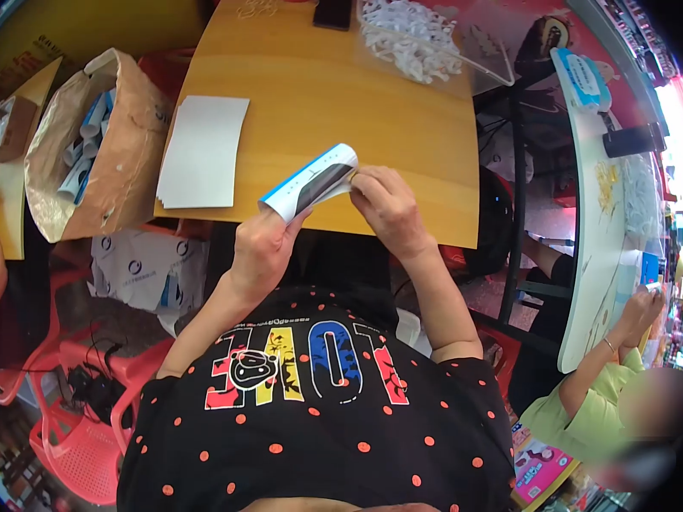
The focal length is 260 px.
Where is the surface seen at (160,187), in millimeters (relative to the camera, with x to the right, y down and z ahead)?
(-288, -111, 338)

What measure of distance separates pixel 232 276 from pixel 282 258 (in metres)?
0.065

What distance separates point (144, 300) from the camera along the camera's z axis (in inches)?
24.56

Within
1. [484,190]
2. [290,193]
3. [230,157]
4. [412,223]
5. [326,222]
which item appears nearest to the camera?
[290,193]

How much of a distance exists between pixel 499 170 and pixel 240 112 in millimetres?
1087

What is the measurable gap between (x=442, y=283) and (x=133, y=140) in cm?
52.7

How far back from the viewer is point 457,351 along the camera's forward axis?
1.100 feet

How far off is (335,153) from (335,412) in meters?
0.261

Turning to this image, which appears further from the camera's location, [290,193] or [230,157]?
[230,157]

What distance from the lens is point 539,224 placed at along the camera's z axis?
1.220 metres

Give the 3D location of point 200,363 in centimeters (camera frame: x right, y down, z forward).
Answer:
(-14.8, 11.6, 23.4)

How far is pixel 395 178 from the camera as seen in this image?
288 millimetres

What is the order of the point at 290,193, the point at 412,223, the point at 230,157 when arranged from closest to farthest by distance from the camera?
the point at 290,193 < the point at 412,223 < the point at 230,157

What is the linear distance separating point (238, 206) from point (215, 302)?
150 mm

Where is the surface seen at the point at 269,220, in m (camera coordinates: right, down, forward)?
(-0.070, -0.035, 0.250)

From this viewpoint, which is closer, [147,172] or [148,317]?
[147,172]

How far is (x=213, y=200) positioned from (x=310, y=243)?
0.264 metres

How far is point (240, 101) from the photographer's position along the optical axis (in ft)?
1.162

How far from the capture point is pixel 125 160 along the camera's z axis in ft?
0.949

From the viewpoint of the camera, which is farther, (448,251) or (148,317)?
(148,317)

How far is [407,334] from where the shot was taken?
2.174 feet

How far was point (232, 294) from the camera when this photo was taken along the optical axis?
0.285m

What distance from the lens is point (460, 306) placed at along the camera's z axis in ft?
1.179
